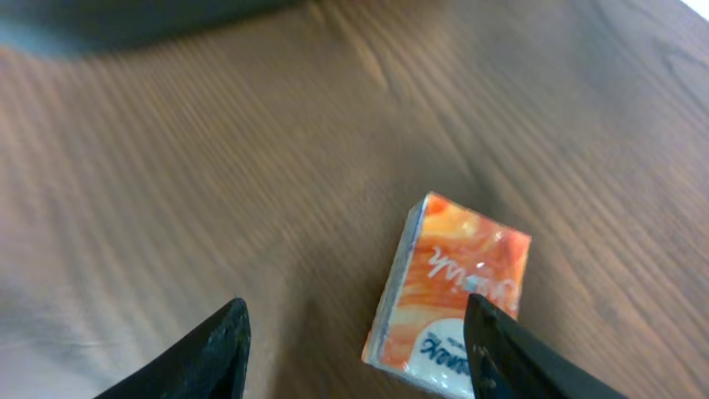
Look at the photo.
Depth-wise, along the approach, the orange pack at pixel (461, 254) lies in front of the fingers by 5.2 centimeters.
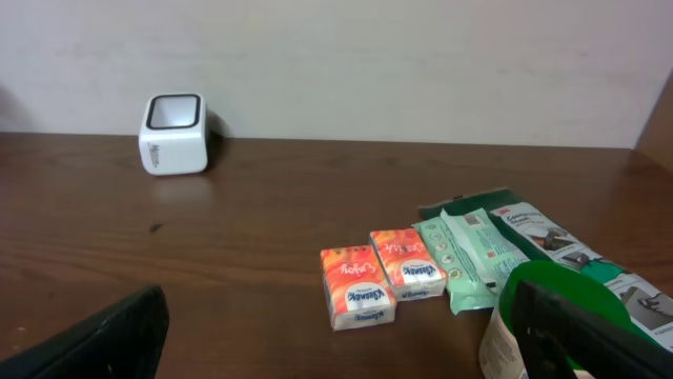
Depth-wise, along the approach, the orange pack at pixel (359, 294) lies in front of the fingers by 14.8 centimeters.
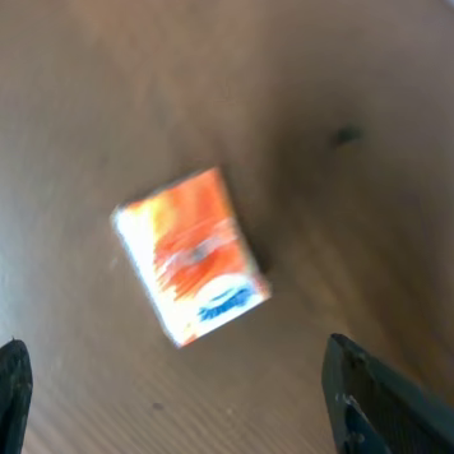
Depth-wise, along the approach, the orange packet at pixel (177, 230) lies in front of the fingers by 10.8 centimeters.
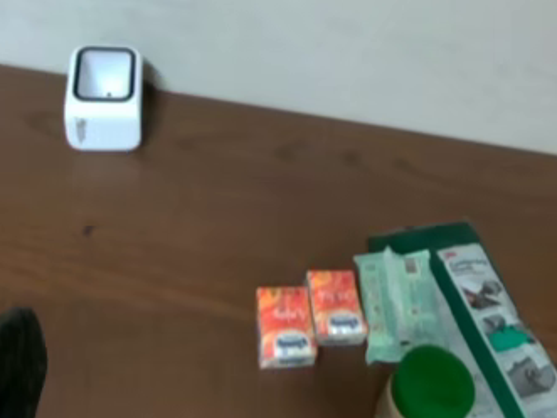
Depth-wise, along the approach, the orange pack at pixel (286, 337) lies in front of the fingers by 32.5 centimeters.
